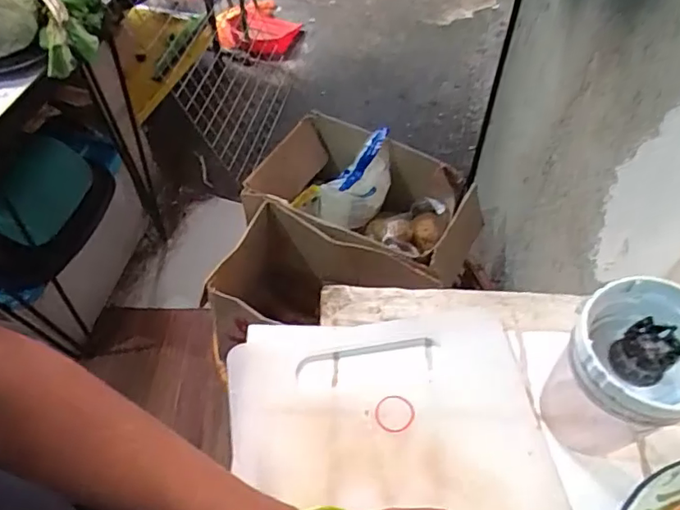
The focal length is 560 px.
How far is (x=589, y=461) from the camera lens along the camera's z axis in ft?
1.486

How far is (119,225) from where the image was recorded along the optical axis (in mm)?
1682

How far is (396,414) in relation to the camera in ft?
1.531

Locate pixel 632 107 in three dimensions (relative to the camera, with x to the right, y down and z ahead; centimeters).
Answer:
(30.4, -15.4, 58.8)

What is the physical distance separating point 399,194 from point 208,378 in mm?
853

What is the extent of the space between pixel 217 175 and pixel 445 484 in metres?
1.563

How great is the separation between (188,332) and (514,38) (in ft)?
3.717

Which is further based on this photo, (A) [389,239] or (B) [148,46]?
(B) [148,46]

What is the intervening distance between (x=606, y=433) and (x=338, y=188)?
609mm

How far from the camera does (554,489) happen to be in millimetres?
439

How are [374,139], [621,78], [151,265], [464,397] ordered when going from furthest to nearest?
[151,265], [374,139], [621,78], [464,397]

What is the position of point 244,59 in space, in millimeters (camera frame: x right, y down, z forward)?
(-362, -736, 2084)

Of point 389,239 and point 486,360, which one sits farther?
point 389,239

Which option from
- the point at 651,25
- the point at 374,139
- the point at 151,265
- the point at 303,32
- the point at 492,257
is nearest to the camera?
the point at 651,25

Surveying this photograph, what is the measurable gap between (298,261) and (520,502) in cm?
65.8

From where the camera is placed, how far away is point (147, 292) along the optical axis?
66.05 inches

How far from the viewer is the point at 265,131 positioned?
206.6 centimetres

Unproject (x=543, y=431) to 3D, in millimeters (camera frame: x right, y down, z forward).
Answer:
(167, 146, 464)

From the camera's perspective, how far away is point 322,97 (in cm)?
213.2

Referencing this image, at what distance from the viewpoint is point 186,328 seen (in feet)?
5.269

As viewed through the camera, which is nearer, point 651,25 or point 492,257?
point 651,25

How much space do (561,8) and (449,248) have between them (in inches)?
15.31

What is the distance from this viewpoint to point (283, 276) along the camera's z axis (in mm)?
1065
